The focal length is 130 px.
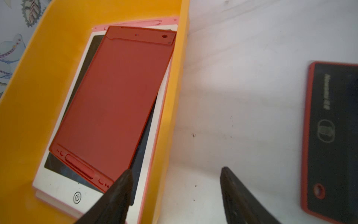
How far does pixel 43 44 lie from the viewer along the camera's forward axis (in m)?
0.189

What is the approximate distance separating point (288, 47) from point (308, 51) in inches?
0.75

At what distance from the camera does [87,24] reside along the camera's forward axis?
0.233 m

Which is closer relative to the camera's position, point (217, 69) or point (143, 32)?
point (217, 69)

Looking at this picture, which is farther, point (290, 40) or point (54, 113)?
point (54, 113)

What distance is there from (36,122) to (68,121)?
4.3 centimetres

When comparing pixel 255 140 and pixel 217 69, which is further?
pixel 217 69

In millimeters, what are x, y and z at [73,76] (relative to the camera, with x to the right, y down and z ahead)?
(-180, -52, 222)

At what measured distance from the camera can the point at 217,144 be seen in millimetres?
146

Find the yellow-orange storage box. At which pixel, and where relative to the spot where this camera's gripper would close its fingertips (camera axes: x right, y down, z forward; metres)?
[38, 77], offset (-0.203, -0.091, 0.090)

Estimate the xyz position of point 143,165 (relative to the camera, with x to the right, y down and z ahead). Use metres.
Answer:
(-0.038, 0.063, 0.148)

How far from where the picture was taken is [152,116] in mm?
158

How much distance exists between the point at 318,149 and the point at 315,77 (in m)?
0.072

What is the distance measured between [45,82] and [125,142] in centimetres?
16.1

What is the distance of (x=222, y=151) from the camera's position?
143 mm

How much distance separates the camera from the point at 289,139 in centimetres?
12.9

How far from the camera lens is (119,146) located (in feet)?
0.516

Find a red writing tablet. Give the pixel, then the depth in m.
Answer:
[114,101], 0.177 m

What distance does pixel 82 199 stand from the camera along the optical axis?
157 millimetres
